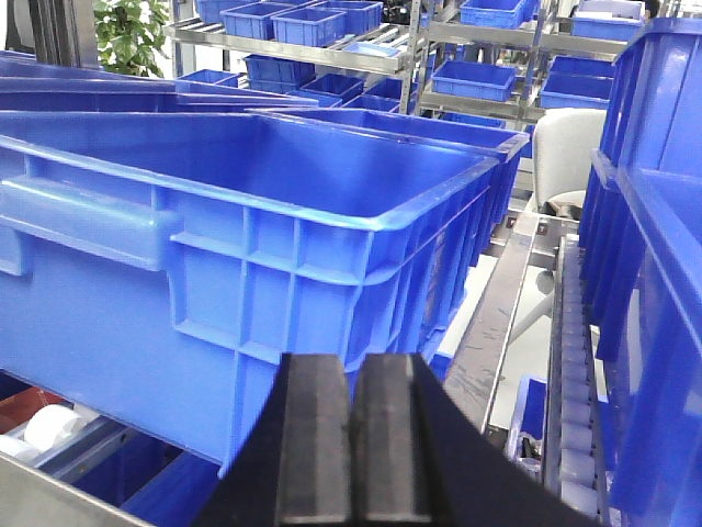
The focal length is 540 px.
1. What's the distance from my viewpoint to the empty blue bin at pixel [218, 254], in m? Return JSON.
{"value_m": 0.27}
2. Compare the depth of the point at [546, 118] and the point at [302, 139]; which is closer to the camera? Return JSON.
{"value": "point at [302, 139]"}
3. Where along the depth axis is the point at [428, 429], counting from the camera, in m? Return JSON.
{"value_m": 0.08}
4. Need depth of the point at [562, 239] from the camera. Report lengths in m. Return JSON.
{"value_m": 0.99}
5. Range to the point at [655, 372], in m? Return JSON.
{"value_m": 0.27}
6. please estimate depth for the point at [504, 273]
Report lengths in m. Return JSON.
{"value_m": 0.68}
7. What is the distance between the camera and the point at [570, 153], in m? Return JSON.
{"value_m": 1.48}
